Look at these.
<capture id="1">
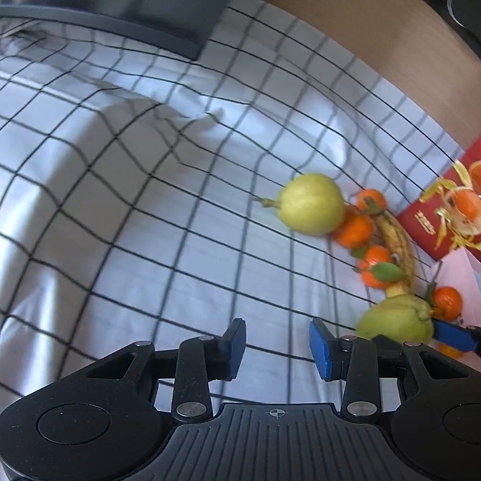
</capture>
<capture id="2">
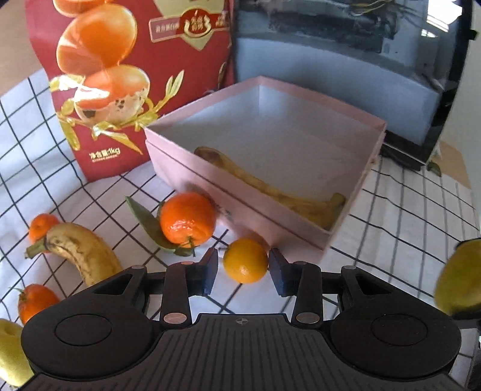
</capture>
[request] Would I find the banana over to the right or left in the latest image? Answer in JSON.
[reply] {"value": "left"}
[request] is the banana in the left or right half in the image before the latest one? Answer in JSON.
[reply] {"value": "right"}
